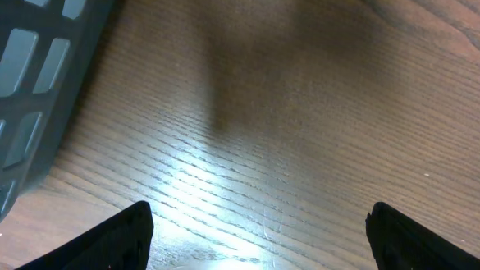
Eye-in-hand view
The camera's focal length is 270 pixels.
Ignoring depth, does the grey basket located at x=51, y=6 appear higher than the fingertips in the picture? Yes.
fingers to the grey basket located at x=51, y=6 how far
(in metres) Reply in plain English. My estimate: 0.122 meters.
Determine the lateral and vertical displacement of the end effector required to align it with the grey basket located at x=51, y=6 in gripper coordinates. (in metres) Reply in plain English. Go 0.087 meters left and 0.067 meters up.
